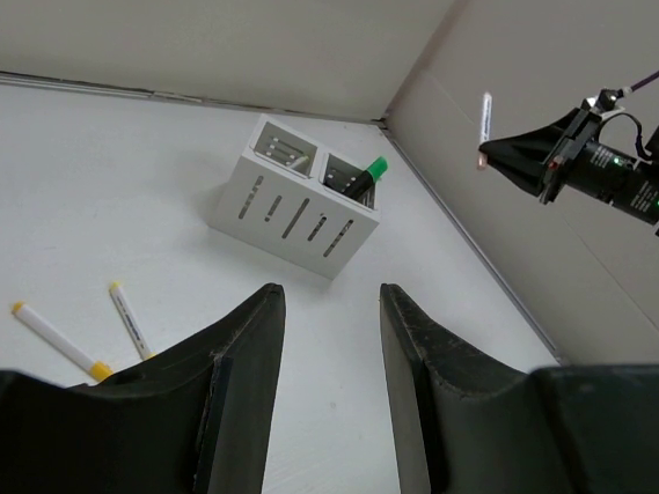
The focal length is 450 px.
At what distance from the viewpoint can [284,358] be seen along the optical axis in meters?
0.526

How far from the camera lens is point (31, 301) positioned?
0.436m

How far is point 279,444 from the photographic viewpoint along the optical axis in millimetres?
456

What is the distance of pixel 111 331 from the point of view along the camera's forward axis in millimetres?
453

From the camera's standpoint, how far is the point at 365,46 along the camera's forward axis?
889mm

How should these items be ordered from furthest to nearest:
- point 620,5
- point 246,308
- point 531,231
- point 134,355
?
point 531,231
point 620,5
point 134,355
point 246,308

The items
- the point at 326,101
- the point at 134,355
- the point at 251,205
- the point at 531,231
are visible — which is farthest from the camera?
the point at 326,101

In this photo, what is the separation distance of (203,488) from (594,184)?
1.711 feet

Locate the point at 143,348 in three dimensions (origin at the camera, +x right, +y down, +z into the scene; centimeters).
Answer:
(-18.3, 10.0, 45.3)

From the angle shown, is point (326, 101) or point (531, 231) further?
point (326, 101)

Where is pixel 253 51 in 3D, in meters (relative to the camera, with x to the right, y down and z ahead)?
(-0.131, -0.336, 0.777)

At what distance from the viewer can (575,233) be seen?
31.20 inches

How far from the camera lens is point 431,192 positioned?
3.246 ft

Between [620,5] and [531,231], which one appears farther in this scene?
[531,231]

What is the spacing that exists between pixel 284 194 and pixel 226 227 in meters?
0.099

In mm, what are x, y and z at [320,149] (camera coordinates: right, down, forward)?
(-12, -129, 603)

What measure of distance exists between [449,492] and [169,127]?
71.7 cm

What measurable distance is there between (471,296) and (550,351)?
17.7 centimetres

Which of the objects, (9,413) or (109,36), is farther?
(109,36)

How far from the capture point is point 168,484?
0.062m

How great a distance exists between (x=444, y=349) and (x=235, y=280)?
1.634ft

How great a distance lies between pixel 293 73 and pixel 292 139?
31.8cm

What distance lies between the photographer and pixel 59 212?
1.677 ft
